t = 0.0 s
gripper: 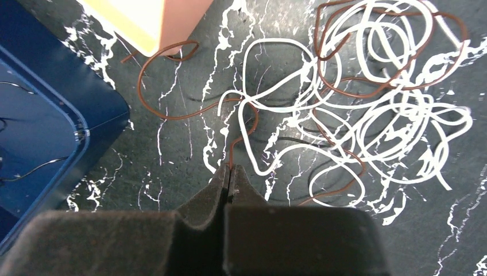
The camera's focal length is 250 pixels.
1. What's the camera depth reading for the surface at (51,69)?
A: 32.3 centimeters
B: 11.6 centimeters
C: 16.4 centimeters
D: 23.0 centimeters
C
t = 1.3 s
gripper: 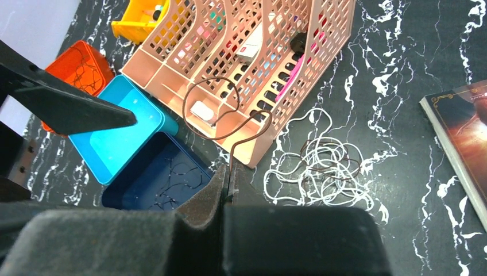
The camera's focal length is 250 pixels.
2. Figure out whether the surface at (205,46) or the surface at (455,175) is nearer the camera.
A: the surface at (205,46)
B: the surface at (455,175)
B
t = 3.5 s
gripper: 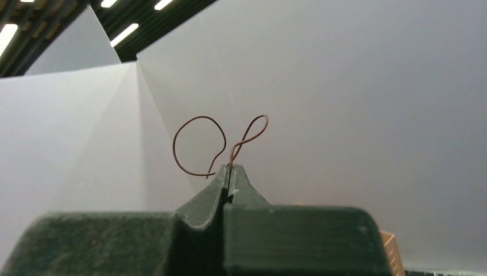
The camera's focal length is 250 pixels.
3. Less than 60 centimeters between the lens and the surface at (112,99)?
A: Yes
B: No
B
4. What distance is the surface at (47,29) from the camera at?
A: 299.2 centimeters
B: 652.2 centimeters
A
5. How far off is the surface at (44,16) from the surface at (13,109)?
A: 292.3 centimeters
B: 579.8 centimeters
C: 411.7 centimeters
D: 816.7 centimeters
A
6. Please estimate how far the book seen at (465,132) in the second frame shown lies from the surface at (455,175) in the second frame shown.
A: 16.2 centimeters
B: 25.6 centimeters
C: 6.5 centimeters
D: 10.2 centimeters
C
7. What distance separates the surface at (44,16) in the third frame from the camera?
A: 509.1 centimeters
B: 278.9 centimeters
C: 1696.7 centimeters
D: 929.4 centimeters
B
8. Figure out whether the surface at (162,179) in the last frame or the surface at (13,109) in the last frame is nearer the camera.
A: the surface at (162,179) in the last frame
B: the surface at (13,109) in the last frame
B
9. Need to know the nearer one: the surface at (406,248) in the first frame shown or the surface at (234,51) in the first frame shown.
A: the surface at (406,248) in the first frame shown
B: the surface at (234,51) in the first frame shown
B
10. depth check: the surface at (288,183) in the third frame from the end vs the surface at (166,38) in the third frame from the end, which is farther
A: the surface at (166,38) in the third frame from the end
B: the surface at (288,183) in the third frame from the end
B
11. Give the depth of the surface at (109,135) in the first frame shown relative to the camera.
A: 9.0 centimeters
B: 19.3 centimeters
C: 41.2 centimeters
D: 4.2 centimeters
B
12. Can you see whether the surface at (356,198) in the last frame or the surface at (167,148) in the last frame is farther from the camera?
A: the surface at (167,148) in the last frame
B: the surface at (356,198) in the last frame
A
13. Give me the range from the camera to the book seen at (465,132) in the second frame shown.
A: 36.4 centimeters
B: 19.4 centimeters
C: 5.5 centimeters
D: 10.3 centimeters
A
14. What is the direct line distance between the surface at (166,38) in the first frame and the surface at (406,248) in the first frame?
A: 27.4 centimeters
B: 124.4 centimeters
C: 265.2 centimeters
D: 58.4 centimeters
A
